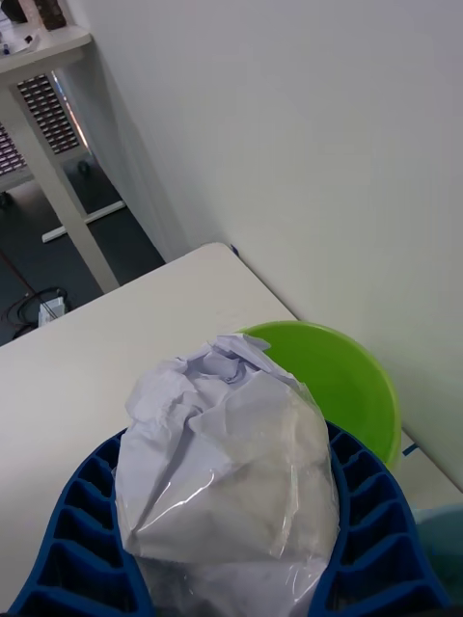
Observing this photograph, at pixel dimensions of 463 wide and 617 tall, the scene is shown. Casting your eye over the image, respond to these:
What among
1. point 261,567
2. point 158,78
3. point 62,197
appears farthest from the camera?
point 62,197

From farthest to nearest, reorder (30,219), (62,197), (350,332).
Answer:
(30,219)
(62,197)
(350,332)

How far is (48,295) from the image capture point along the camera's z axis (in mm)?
2241

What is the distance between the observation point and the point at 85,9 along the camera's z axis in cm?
97.7

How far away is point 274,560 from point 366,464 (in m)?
0.040

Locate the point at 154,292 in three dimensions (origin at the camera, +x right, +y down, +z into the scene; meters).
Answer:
(-0.139, -0.037, 0.731)

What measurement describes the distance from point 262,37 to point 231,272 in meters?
0.405

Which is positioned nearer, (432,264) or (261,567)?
(261,567)

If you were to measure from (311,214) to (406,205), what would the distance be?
0.154m

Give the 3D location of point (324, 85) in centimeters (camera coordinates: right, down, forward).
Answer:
(8.6, -20.0, 33.2)

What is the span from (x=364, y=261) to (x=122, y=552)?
0.379 meters

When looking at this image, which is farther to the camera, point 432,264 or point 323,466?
point 432,264

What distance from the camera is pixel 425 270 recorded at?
0.328 m

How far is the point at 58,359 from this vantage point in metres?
0.664

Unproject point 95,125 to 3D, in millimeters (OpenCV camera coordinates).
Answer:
(-668, -939, 1897)

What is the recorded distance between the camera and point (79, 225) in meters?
1.435

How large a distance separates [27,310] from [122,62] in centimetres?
169.6

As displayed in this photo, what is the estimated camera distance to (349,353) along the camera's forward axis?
321mm

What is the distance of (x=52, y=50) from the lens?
104.5 centimetres

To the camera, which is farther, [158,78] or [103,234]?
[103,234]

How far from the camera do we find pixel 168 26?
572 mm

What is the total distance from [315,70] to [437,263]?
0.200 meters

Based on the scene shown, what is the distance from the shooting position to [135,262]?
7.437ft
